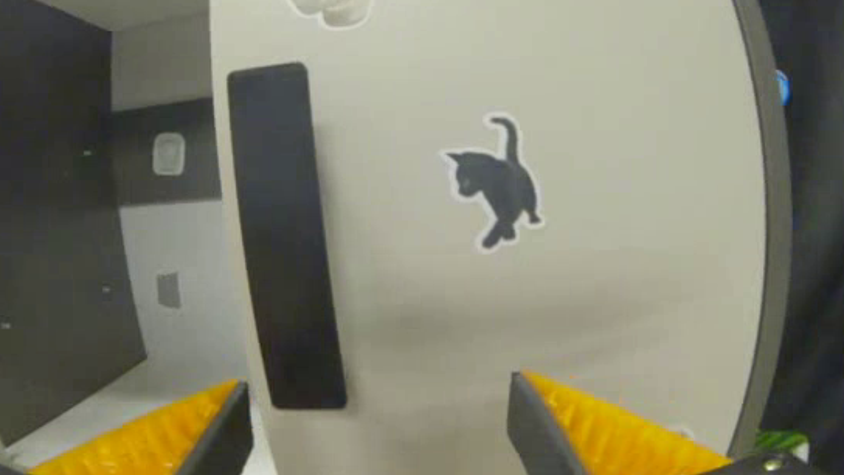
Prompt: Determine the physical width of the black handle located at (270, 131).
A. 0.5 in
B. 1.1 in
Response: B

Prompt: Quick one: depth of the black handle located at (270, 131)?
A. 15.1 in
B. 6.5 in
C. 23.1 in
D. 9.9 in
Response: B

